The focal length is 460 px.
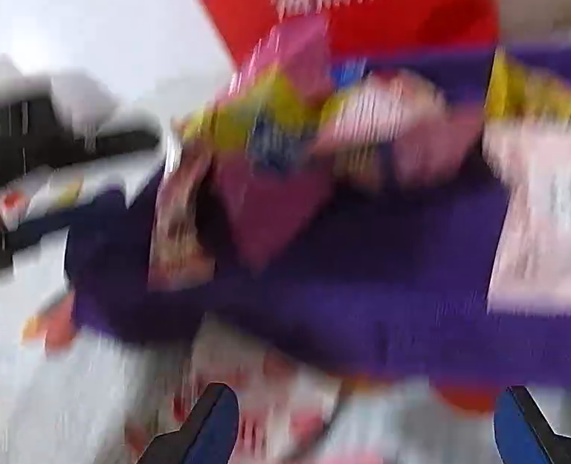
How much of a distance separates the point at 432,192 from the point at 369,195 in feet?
0.111

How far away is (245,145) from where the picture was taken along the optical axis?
0.699ft

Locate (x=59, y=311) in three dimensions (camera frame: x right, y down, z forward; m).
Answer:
(-0.161, 0.051, 0.291)

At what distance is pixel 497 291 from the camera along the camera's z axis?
16.2cm

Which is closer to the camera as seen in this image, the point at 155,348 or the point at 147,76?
the point at 155,348

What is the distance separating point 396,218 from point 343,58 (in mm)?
187

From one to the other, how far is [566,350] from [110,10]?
60.0 cm

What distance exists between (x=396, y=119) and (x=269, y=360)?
0.373ft

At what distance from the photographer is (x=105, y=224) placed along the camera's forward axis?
255mm

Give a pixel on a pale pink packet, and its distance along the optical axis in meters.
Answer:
(555, 221), 0.150 meters

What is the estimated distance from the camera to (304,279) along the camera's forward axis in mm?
214

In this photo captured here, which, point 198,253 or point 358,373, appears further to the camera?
point 198,253

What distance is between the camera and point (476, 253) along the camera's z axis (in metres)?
0.184

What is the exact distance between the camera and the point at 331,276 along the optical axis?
208mm

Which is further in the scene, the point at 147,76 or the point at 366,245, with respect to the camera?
the point at 147,76

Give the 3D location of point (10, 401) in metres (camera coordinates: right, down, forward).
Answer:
(-0.185, 0.102, 0.246)

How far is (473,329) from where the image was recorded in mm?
127

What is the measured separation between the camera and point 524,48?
0.812ft

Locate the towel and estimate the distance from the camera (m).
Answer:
(506, 318), 0.120 m
